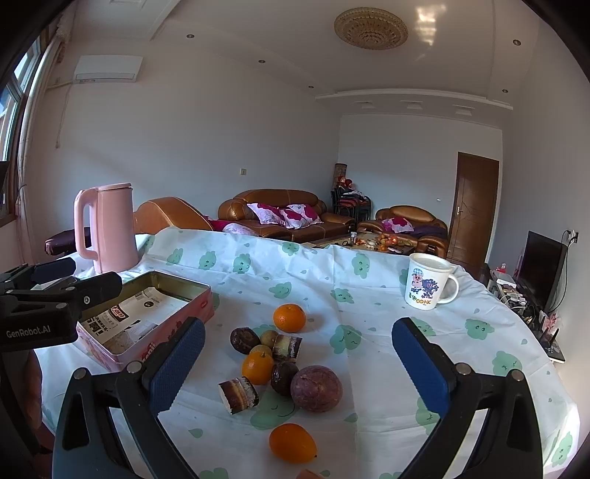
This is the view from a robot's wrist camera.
(1) Depth to the oval orange fruit seen at x=292, y=443, please. Give it in m.
Solution: 0.13
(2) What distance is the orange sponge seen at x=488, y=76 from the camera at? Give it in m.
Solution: not visible
(3) From where this photo was taken, how far away is the point at x=408, y=133? Give it in m.
Solution: 3.69
